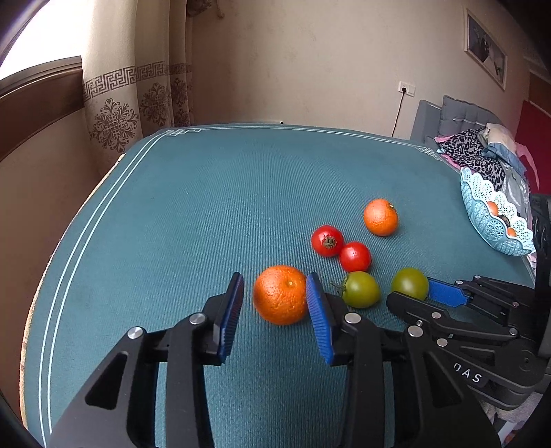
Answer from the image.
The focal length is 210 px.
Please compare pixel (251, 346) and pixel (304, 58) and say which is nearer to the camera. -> pixel (251, 346)
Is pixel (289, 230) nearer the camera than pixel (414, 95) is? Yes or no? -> yes
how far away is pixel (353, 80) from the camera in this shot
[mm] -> 1136
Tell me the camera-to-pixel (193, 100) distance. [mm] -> 1126
